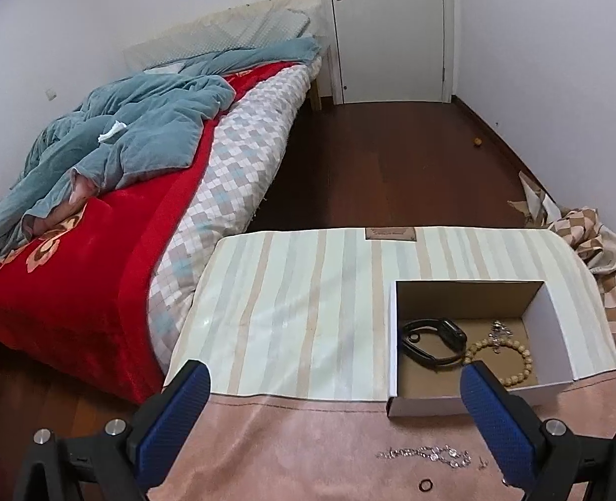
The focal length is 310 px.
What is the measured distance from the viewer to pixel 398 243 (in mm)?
410

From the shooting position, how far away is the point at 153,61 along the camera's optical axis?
69.27 inches

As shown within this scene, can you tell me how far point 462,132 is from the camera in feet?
5.260

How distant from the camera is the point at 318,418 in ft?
0.865

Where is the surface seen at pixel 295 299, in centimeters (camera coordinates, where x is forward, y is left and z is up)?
(37.0, 1.6, -6.0)

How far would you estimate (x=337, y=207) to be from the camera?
1.212 m

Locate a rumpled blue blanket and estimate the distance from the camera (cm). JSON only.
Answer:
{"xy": [133, 145], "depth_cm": 59.5}

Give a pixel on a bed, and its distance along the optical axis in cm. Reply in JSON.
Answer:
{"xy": [98, 254], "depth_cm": 41.9}

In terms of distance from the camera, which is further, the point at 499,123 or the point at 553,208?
the point at 499,123

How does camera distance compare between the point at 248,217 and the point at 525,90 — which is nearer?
the point at 248,217

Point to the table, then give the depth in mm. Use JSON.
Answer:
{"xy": [291, 304], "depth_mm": 367}

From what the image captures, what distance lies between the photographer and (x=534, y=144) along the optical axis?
1.039m

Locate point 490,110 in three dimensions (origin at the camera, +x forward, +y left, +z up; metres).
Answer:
(1.420, -1.047, 0.854)

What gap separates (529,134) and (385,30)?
49.48 inches

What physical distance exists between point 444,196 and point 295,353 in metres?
1.092

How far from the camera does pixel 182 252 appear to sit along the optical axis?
43.0 cm

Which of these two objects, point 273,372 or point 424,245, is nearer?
point 273,372

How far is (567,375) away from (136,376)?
0.576 metres

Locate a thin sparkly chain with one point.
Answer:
(425, 455)

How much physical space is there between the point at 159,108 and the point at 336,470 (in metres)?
0.849

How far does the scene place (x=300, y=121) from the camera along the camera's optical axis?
196.5 cm

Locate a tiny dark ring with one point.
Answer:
(425, 485)
